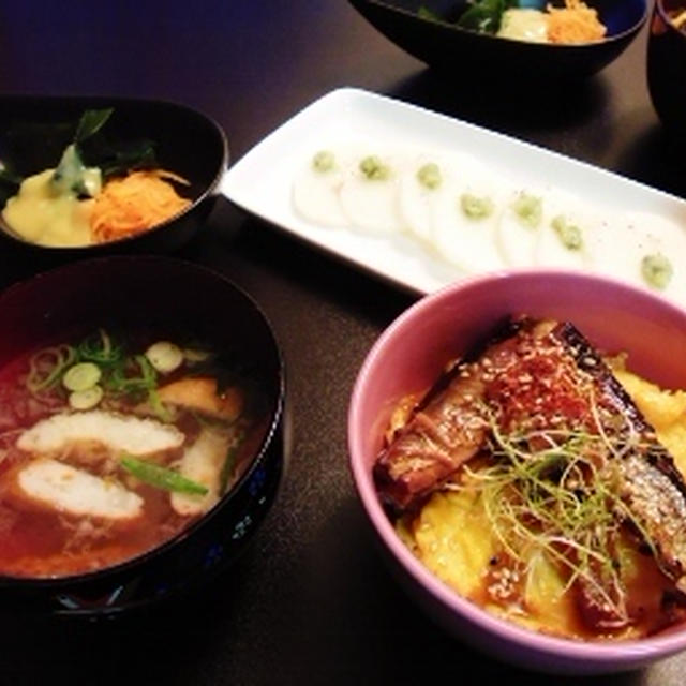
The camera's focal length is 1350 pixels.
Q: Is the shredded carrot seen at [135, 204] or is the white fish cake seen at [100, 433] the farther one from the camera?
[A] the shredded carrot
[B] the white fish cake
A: [A]
